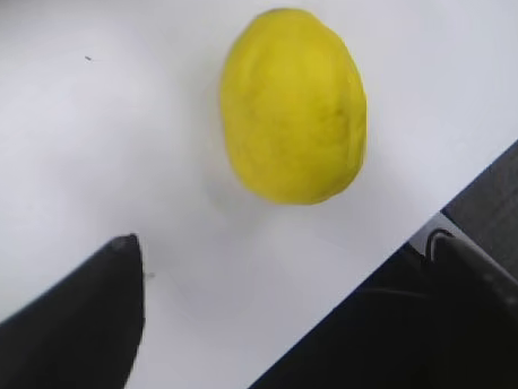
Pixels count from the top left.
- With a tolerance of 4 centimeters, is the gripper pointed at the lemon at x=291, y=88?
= yes
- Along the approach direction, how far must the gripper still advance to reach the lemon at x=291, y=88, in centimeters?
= 9.1
